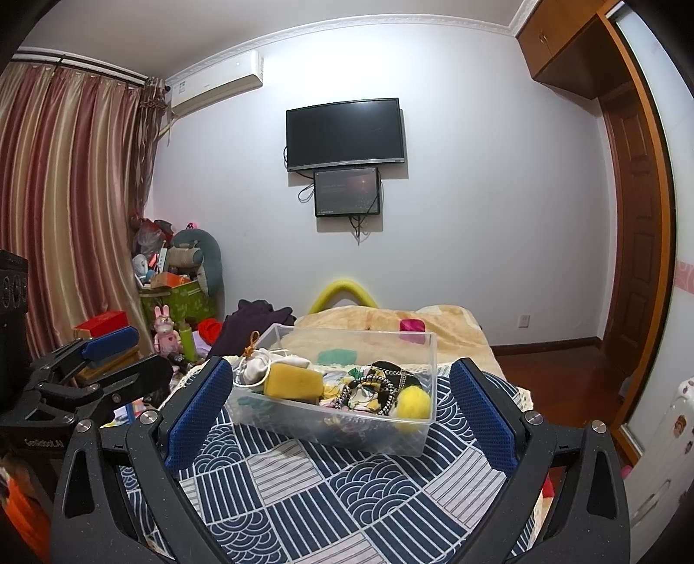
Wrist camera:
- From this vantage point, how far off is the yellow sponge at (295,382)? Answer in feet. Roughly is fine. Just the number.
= 1
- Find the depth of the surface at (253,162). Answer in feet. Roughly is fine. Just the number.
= 5
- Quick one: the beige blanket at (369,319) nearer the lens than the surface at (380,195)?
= Yes
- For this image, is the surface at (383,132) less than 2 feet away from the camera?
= No
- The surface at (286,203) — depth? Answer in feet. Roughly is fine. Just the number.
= 5
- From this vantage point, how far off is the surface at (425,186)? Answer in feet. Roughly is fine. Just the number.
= 5
